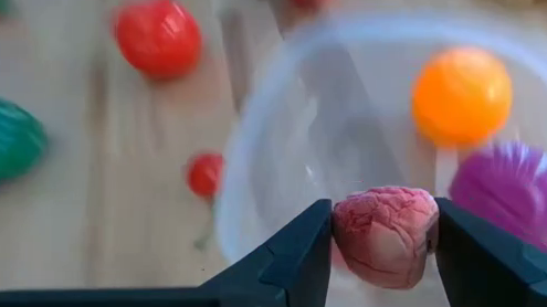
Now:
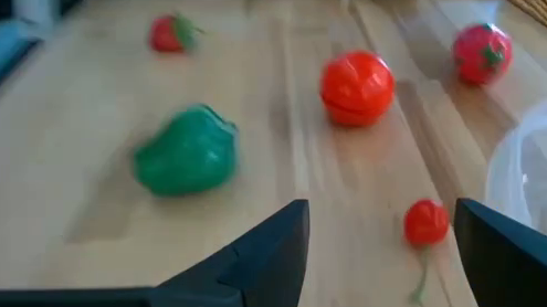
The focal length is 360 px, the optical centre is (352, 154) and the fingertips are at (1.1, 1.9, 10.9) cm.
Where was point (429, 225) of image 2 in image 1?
[207, 178]
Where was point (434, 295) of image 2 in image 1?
[215, 237]
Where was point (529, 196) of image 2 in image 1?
[319, 118]
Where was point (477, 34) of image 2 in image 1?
out of view
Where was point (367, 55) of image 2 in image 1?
[164, 2]
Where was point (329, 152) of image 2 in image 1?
[143, 112]
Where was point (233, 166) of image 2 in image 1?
[39, 148]
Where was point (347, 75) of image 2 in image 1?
[139, 31]
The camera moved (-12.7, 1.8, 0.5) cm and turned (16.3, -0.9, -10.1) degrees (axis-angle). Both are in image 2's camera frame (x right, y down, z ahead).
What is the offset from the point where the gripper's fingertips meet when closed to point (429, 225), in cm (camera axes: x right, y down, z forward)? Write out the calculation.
Same point in image 1: (207, 178)
Lens distortion: small
Corrected for the turn = (207, 178) rotated by (-16.3, 0.9, 10.1) degrees = (195, 257)
Shift in x = 195 − 429 = -234 px
Pixels from centre = 195 − 352 = -157 px
Depth = (focal length × move right − pixels from centre × move ahead) ÷ shift = (360 × (-12.7) − (-157) × 0.5) ÷ (-234) = (-4572 − (-78.5)) ÷ (-234) = -4493.5 ÷ (-234) = 19.2 cm
Right of the camera = (x − centre x) × depth ÷ focal length = (429 − 352) × 19.2 ÷ 360 = 4.1 cm
Down from the camera = (y − centre y) × depth ÷ focal length = (225 − 154) × 19.2 ÷ 360 = 3.8 cm
Offset = (right, down, depth) − fingertips = (4.1, 3.8, 19.2) − (1.1, 1.9, 10.9) = (3.0, 1.9, 8.3) cm
Is that point where the fingertips would close? no
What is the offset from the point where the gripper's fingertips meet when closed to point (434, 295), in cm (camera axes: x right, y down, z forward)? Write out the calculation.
Same point in image 1: (215, 237)
Lens distortion: small
Corrected for the turn = (215, 237) rotated by (-16.3, 0.9, 10.1) degrees = (184, 325)
Shift in x = 184 − 434 = -250 px
Pixels from centre = 184 − 352 = -168 px
Depth = (focal length × move right − pixels from centre × move ahead) ÷ shift = (360 × (-12.7) − (-168) × 0.5) ÷ (-250) = (-4572 − (-84)) ÷ (-250) = -4488 ÷ (-250) = 18.0 cm
Right of the camera = (x − centre x) × depth ÷ focal length = (434 − 352) × 18.0 ÷ 360 = 4.1 cm
Down from the camera = (y − centre y) × depth ÷ focal length = (295 − 154) × 18.0 ÷ 360 = 7.0 cm
Offset = (right, down, depth) − fingertips = (4.1, 7.0, 18.0) − (1.1, 1.9, 10.9) = (3.0, 5.1, 7.1) cm
Is that point where the fingertips would close? no
